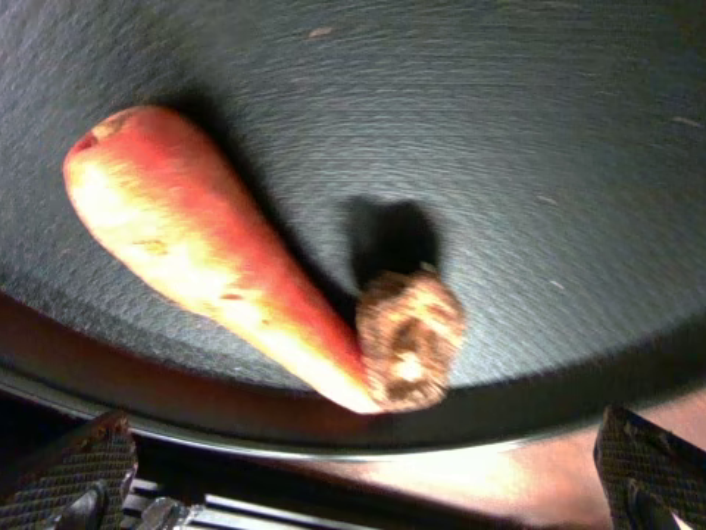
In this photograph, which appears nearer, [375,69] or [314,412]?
[375,69]

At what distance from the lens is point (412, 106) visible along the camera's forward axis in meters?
0.117

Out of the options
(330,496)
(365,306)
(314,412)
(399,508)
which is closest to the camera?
(365,306)

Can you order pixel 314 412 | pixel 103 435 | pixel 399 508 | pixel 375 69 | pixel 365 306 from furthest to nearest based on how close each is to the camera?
pixel 399 508 → pixel 314 412 → pixel 365 306 → pixel 375 69 → pixel 103 435

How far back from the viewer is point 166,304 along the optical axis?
0.152m

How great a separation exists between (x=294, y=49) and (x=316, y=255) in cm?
5.9

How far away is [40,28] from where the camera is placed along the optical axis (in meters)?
0.101

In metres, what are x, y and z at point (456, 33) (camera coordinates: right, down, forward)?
(0.023, -0.052, 0.107)

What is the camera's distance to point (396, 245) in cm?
14.4

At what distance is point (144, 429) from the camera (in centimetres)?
17.3

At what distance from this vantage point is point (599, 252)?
153 millimetres

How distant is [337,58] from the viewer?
0.109 meters

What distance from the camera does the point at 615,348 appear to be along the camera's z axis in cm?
18.4

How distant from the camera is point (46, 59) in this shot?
105mm

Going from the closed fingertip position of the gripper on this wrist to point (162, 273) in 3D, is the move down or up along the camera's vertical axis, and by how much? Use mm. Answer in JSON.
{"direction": "up", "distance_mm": 32}

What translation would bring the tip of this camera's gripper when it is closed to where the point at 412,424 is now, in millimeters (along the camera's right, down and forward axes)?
(22, 32, 101)

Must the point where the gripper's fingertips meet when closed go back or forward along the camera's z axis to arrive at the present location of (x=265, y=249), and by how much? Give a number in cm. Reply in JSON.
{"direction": "forward", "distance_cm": 2.4}

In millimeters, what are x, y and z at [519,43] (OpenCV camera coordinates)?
(39, -51, 109)

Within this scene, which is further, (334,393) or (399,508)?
(399,508)

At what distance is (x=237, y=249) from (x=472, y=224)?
0.070m

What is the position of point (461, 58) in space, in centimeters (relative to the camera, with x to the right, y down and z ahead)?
(2.5, -4.8, 11.1)

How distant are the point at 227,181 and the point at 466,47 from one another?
0.063 m

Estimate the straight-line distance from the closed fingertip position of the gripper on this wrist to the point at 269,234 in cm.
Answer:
5.5

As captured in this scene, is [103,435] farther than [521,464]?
No

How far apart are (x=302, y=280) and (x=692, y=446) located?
93 millimetres

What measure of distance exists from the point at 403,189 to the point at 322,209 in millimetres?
23

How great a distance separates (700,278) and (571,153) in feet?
0.263
